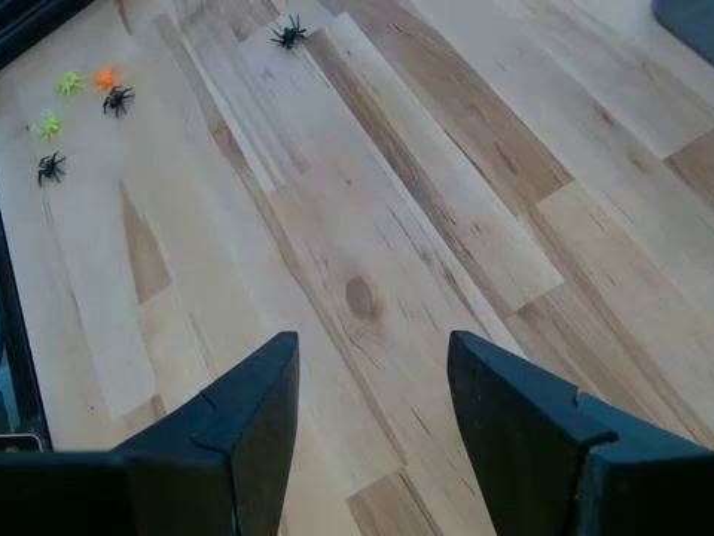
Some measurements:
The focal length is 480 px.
nearest to cam (pixel (521, 459)|pixel (656, 317)) - Pixel (521, 459).
pixel (467, 393) or pixel (3, 212) farther away - Pixel (3, 212).
pixel (351, 243) camera depth - 331 millimeters.
range to pixel (316, 294) - 325 millimeters.
camera depth of pixel (616, 365) - 268 millimeters.
